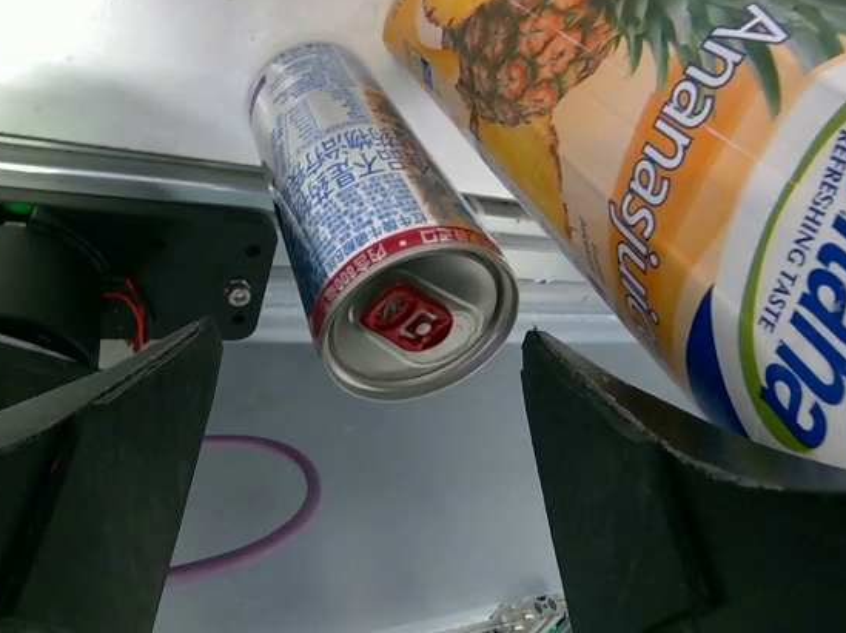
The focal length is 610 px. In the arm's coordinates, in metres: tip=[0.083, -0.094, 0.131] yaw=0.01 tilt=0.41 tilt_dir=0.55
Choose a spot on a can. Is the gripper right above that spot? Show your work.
Can: pixel (407, 287)
Going straight down, the gripper lands at: (370, 338)
Gap right in the picture ≈ 0.011 m
Gap up in the picture ≈ 0.013 m
Picture right, in the arm's axes = (cos(yaw), sin(yaw)) = (cos(0.01), sin(0.01)) = (1.000, 0.010)
Picture up, in the arm's axes = (-sin(yaw), cos(yaw)) = (-0.010, 1.000)
Move = gap right × picture right + gap up × picture up = 0.011 × (1.000, 0.010) + 0.013 × (-0.010, 1.000) = (0.011, 0.013) m
Target = tip + move = (0.083, -0.094) + (0.011, 0.013) = (0.094, -0.081) m
Length of the move = √(0.011² + 0.013²) = 0.017 m
Lined up (within 0.02 m)? 0.017 < 0.02, so yes
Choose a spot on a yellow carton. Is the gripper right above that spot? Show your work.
Yellow carton: pixel (675, 97)
Going straight down, the gripper lands at: (370, 338)
Gap right in the picture ≈ 0.054 m
Gap up in the picture ≈ 0.063 m
Picture right, in the arm's axes = (cos(yaw), sin(yaw)) = (cos(0.01), sin(0.01)) = (1.000, 0.010)
Picture up, in the arm's axes = (-sin(yaw), cos(yaw)) = (-0.010, 1.000)
Move = gap right × picture right + gap up × picture up = 0.054 × (1.000, 0.010) + 0.063 × (-0.010, 1.000) = (0.053, 0.064) m
Target = tip + move = (0.083, -0.094) + (0.053, 0.064) = (0.136, -0.030) m
Length of the move = √(0.053² + 0.064²) = 0.083 m
Lined up (within 0.02 m)? 0.083 ≥ 0.02, so no
